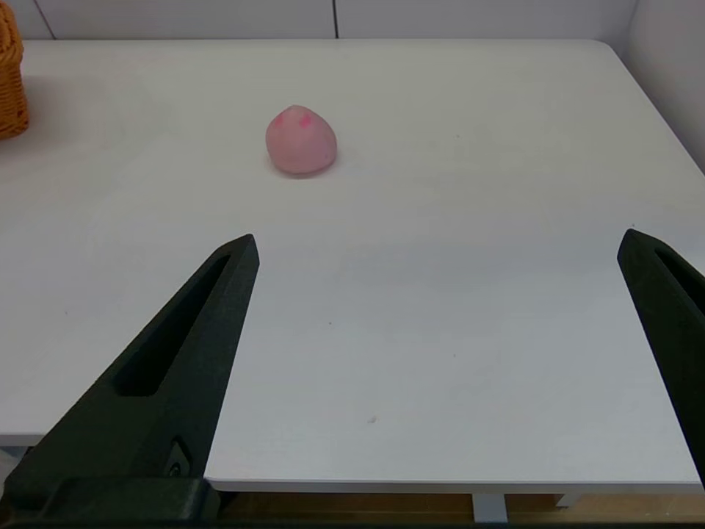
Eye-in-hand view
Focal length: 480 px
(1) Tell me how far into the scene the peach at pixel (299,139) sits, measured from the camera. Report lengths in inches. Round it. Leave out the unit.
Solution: 17
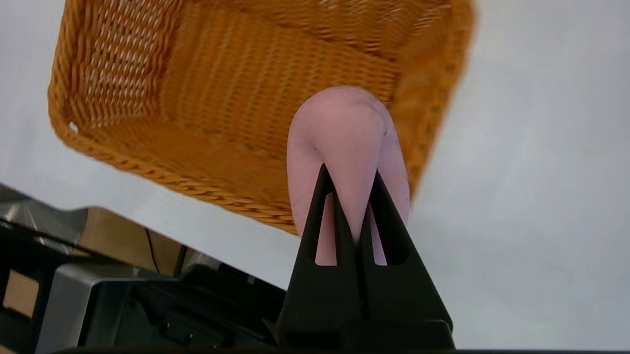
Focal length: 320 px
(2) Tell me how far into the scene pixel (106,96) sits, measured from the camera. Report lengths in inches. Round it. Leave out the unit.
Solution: 11
